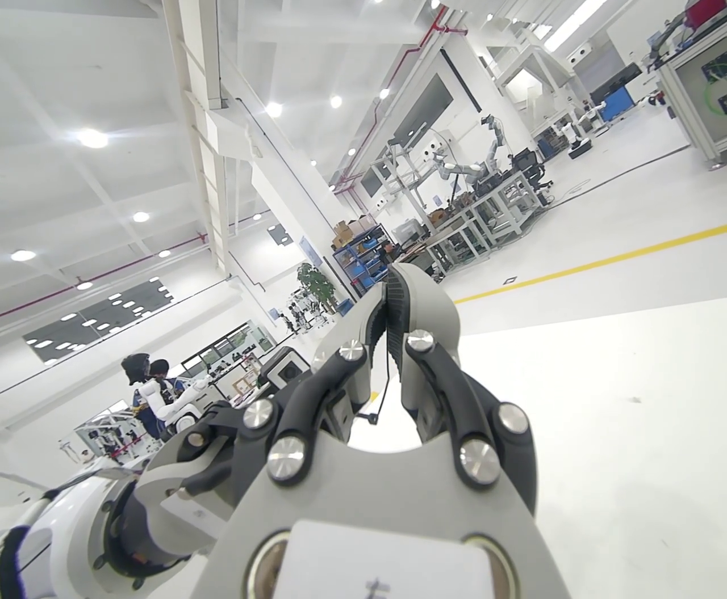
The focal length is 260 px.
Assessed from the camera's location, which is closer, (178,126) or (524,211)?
(524,211)

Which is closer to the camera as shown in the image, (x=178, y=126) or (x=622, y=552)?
(x=622, y=552)

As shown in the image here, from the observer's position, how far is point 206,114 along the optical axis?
5544mm

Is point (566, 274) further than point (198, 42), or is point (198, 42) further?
point (198, 42)

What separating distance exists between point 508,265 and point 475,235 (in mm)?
1132

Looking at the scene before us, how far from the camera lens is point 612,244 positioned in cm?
206.2

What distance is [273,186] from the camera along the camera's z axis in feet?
19.192

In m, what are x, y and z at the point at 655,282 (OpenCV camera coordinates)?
(1.536, 0.010, 1.443)

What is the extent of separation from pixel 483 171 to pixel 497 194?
413 millimetres

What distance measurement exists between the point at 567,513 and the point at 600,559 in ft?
0.127

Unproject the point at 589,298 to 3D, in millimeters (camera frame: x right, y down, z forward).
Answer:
(1341, 116, 1663)

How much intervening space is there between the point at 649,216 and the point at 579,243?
494 millimetres

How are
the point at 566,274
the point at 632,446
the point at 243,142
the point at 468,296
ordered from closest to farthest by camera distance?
1. the point at 632,446
2. the point at 566,274
3. the point at 468,296
4. the point at 243,142

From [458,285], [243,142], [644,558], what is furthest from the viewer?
[243,142]

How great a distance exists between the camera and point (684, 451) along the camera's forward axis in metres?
0.227

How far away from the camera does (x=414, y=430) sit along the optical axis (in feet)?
1.523

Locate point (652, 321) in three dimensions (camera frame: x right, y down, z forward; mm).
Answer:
(380, 59, 360)

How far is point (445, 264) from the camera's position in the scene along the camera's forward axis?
466.5 centimetres

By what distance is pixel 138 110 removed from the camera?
610.2cm

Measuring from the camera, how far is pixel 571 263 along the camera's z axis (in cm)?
218.5

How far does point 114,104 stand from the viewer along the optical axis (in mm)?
5671

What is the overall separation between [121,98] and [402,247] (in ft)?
23.663

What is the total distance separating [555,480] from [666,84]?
313.5cm
